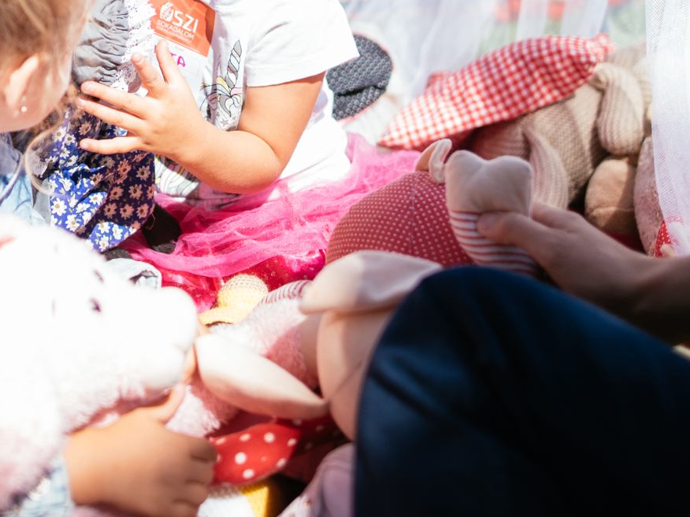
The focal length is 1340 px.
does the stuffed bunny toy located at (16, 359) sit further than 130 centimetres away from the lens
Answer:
No
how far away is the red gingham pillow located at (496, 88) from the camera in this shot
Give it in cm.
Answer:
136 centimetres
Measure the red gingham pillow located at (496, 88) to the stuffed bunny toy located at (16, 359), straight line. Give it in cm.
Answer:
71 centimetres
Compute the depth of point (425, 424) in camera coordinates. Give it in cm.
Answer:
75 centimetres
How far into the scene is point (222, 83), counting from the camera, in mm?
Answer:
1284 millimetres
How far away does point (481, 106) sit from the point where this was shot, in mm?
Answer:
1366 millimetres
